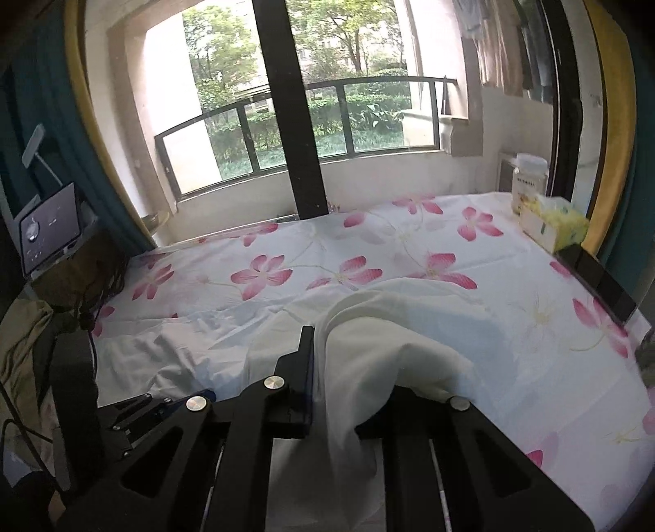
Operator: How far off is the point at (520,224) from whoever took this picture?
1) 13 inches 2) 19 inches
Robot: 1) 13 inches
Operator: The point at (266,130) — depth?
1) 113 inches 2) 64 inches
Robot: 2) 64 inches
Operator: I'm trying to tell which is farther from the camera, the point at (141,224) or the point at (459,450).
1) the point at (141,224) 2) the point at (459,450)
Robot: 1) the point at (141,224)
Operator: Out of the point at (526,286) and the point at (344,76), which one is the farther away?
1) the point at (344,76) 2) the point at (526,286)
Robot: 1) the point at (344,76)
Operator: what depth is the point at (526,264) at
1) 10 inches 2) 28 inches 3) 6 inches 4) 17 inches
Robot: 1) 10 inches
